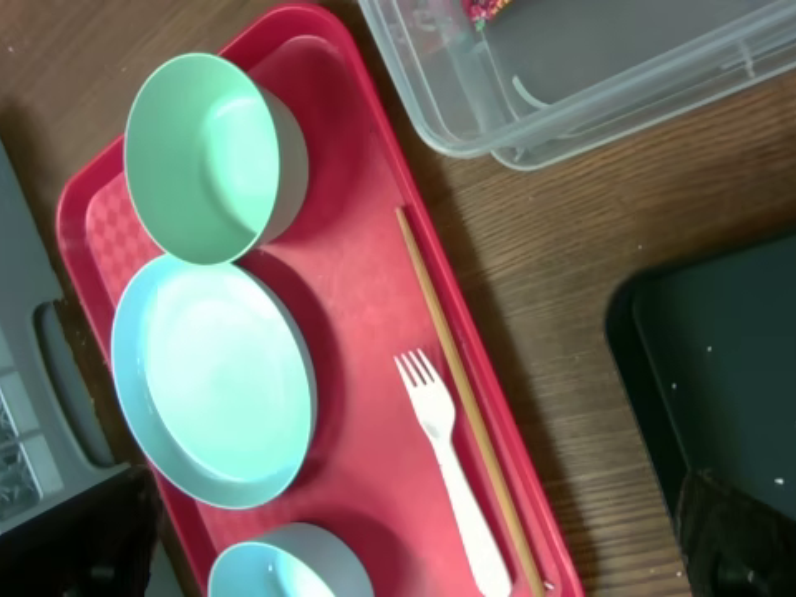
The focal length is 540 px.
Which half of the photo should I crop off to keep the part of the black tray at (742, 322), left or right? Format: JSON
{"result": "left"}

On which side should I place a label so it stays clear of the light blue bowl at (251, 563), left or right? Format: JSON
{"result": "right"}

